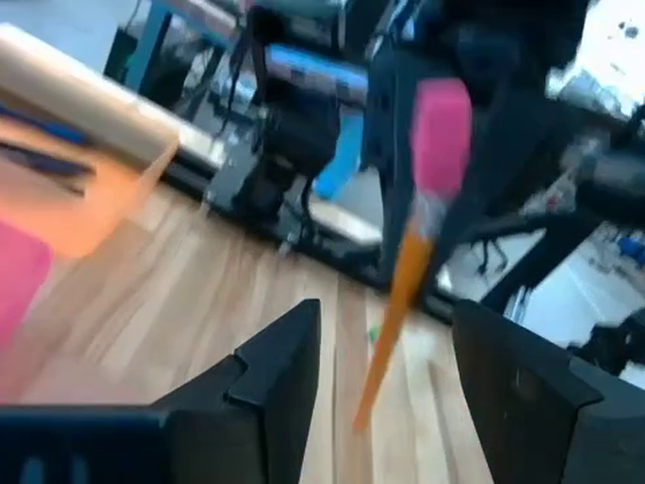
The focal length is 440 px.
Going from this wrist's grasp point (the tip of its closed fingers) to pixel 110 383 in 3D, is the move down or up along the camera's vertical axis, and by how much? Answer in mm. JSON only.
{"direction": "down", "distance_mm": 81}

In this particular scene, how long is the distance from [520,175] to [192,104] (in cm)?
250.6

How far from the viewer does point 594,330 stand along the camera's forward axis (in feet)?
2.31

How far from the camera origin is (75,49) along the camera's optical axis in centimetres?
263.7

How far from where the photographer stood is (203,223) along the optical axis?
1.697ft

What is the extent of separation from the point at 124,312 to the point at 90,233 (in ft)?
0.24

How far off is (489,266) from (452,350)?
9.654 ft

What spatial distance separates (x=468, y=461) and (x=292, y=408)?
0.44 metres

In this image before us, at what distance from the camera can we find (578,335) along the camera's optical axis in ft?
10.15

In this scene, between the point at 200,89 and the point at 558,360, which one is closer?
the point at 558,360

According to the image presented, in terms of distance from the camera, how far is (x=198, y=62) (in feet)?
7.82

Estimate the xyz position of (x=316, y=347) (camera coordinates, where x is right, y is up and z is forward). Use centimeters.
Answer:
(-0.1, -2.3, 9.4)

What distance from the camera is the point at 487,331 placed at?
0.274 feet

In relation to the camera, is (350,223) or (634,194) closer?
(634,194)

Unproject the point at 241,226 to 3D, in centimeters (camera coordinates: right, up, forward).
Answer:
(-9.9, 1.9, 54.9)

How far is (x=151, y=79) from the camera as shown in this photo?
5.448 feet

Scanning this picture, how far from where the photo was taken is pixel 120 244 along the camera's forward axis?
0.43 m

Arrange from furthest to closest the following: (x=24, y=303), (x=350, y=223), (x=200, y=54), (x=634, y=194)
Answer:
1. (x=200, y=54)
2. (x=350, y=223)
3. (x=24, y=303)
4. (x=634, y=194)

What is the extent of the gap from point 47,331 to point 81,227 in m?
0.09

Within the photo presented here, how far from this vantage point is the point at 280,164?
0.52 meters

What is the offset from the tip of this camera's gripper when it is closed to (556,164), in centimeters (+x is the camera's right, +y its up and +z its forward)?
(7.6, 5.1, 5.9)

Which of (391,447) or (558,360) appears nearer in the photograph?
(558,360)

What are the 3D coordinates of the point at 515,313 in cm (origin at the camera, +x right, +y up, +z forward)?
(26.2, -9.8, 57.1)

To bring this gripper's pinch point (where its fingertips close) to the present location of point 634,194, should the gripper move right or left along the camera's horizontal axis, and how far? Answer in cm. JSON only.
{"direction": "right", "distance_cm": 10.6}

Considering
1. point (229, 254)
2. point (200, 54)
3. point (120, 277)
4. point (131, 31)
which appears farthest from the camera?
point (200, 54)

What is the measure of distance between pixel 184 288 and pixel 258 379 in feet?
1.24

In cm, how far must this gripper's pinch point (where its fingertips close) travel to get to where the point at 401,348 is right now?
43.7
